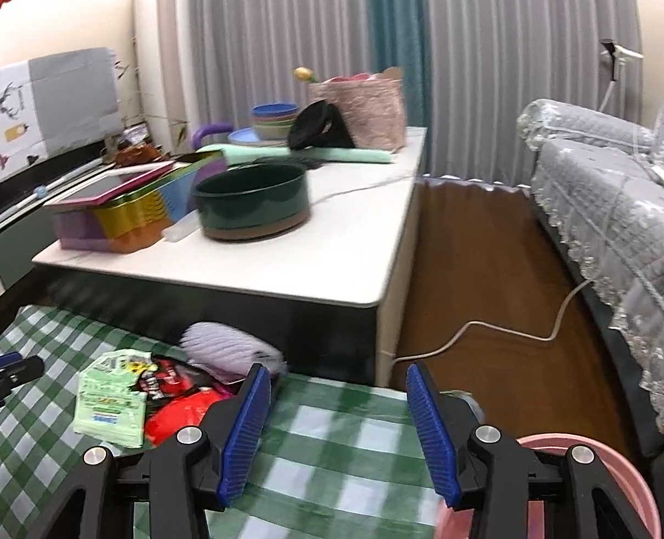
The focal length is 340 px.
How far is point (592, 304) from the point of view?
712 millimetres

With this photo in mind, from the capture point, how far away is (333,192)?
49.8 centimetres

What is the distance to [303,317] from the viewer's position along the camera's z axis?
280 mm

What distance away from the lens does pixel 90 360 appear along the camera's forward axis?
1.130 ft

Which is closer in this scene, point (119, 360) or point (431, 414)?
point (431, 414)

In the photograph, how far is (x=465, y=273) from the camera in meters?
1.032

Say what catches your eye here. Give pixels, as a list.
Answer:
- white cable (512, 332)

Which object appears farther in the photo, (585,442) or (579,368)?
(579,368)

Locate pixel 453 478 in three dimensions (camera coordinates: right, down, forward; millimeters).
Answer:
(29, 49, 64)

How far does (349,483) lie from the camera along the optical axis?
0.219 metres

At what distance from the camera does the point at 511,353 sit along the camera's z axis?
712mm

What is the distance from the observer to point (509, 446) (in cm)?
6.7

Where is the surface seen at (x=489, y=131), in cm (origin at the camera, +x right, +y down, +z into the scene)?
(93.8, -84.1, 173.8)

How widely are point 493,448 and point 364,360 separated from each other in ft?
0.745

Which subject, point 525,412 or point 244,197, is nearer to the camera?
point 244,197

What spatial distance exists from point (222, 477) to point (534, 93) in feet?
7.163

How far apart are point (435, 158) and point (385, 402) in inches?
75.64

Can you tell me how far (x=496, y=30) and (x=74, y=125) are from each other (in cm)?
230.0
